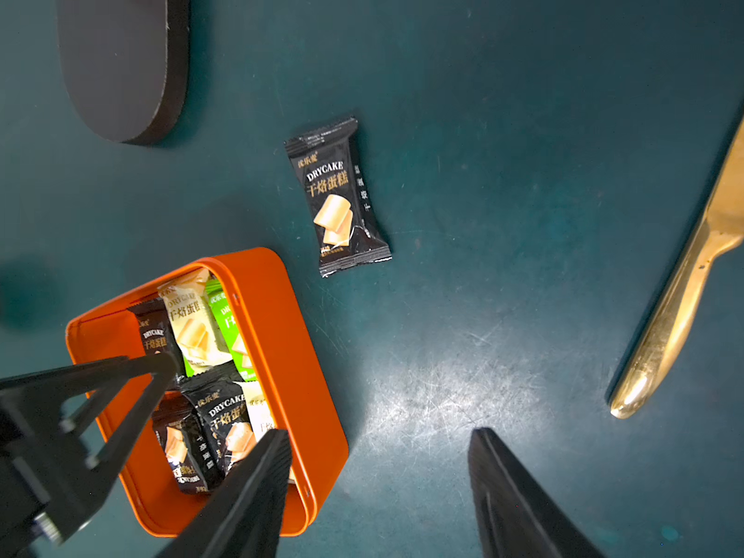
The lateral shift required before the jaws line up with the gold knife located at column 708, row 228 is 164 mm to the right.
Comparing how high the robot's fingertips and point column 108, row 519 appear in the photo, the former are higher.
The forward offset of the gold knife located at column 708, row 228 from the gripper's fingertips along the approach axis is 88 mm.
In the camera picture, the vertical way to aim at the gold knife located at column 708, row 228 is up.
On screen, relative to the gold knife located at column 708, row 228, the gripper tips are lower.
